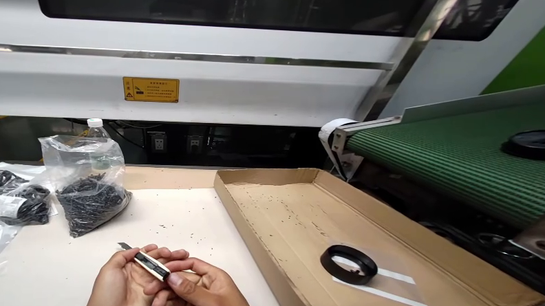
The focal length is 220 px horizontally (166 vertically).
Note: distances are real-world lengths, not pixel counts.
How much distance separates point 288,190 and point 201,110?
0.39 meters

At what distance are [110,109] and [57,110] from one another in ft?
0.57

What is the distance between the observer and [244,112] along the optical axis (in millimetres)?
661

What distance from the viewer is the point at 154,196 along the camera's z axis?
477 millimetres

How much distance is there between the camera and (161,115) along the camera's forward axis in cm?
58.6

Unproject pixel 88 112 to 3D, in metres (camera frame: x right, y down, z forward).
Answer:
(-0.524, -0.172, 0.514)

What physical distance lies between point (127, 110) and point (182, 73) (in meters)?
0.20

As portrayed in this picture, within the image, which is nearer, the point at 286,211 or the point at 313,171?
the point at 286,211

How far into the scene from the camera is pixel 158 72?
50.6cm

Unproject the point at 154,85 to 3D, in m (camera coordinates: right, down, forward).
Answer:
(-0.297, -0.244, 0.528)

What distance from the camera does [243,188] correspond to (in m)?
0.61

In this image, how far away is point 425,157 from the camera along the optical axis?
468 mm

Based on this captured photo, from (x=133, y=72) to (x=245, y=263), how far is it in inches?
24.15

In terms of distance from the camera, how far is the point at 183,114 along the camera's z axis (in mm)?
610

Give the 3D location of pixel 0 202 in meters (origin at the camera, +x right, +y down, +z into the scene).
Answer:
(-0.505, 0.124, 0.256)

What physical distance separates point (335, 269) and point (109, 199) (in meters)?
0.43

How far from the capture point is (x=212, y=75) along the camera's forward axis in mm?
549

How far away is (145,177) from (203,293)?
455mm

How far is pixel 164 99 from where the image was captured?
0.56m

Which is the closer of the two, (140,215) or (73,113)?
(140,215)
